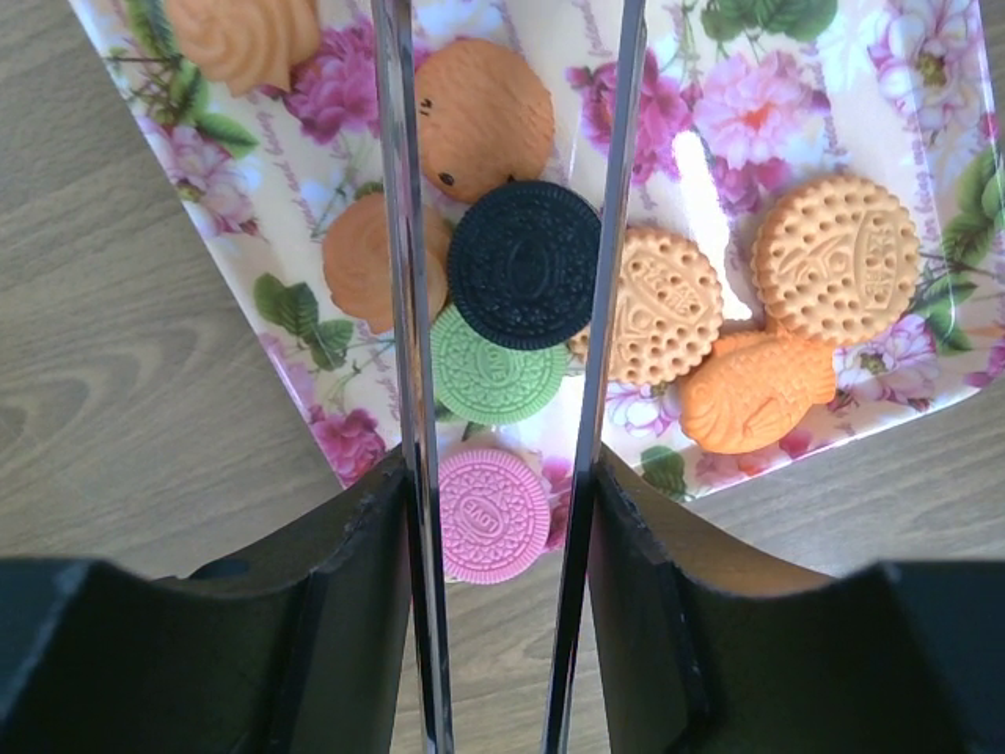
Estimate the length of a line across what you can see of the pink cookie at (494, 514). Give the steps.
Real size ≈ 4.3 cm
Edges: (494, 450), (494, 581)
Apparent size = 581 - 450 = 131 px
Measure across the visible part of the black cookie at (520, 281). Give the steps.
Real size ≈ 4.5 cm
Edges: (513, 347), (531, 180)
Apparent size = √((531 - 513)² + (347 - 180)²) = 168 px
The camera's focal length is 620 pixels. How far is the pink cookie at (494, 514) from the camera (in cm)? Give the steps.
Depth = focal length · real size / apparent size = 620 · 4.3 / 131 = 20.4 cm
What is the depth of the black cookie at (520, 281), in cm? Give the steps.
Depth = focal length · real size / apparent size = 620 · 4.5 / 168 = 16.6 cm
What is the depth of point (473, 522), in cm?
20.2
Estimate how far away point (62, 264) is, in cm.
19.4
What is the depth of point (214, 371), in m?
0.20
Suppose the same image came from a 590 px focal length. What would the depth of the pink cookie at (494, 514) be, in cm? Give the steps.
Depth = focal length · real size / apparent size = 590 · 4.3 / 131 = 19.4 cm
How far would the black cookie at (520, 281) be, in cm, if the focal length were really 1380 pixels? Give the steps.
Depth = focal length · real size / apparent size = 1380 · 4.5 / 168 = 37.0 cm
